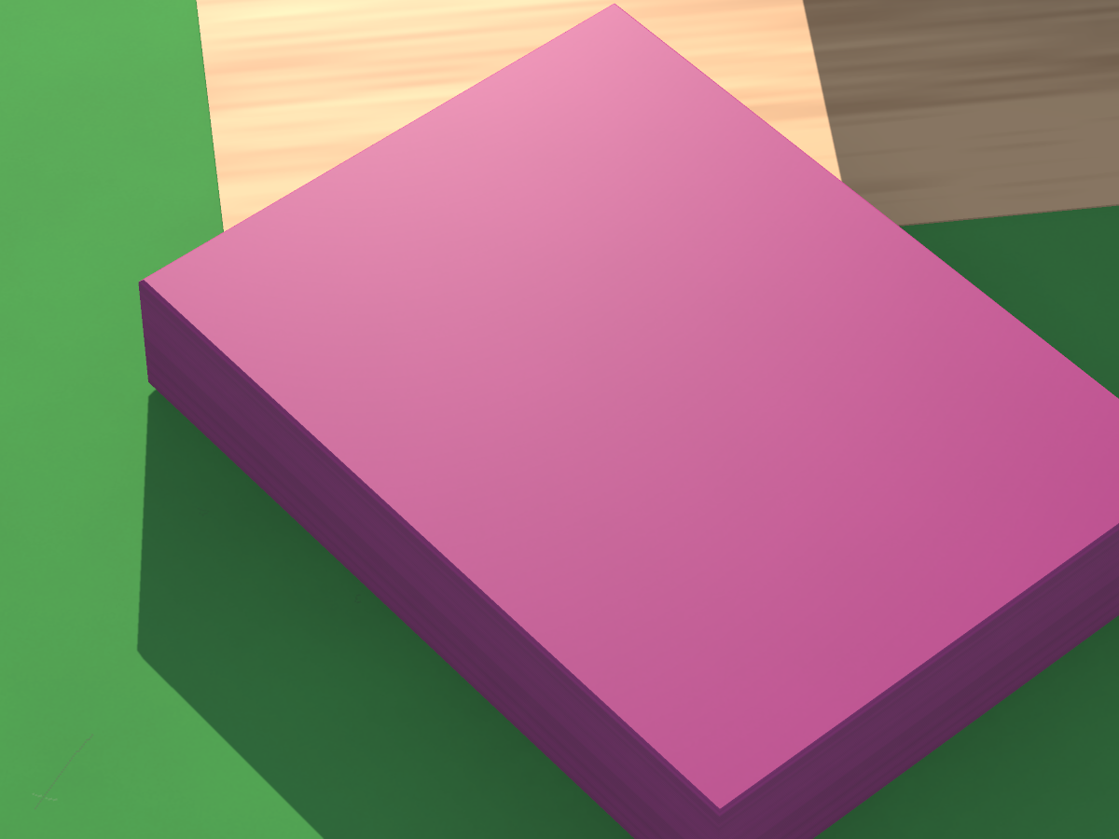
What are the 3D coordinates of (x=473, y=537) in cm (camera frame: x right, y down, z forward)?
(-1.6, 2.2, 72.8)

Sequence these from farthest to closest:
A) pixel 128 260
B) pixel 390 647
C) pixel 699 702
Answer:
pixel 128 260, pixel 390 647, pixel 699 702

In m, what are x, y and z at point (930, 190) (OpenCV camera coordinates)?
(0.078, -0.048, 0.832)

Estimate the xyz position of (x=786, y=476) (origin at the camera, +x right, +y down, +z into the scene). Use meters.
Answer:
(0.042, 0.011, 0.739)

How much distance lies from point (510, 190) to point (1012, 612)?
0.14m

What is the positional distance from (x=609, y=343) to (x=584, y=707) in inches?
3.31

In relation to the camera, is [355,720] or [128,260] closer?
[355,720]

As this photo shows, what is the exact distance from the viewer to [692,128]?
80.0 centimetres

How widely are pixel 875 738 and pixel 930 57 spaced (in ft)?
0.66

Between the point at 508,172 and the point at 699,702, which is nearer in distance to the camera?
the point at 699,702

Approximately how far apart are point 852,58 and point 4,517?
21.6 centimetres

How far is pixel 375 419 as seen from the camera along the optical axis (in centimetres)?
74.7

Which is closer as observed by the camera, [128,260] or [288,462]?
[288,462]

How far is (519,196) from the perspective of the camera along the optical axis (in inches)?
30.97

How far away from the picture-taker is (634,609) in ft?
2.35

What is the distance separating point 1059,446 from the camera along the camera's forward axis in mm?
745

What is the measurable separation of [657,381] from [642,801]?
0.09m

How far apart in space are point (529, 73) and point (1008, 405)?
129mm

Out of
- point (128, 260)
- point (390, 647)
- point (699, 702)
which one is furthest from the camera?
point (128, 260)

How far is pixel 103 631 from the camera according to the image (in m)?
0.75

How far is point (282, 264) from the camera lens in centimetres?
77.4

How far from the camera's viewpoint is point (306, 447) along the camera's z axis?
29.43 inches

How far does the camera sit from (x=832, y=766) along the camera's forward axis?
70.8 centimetres
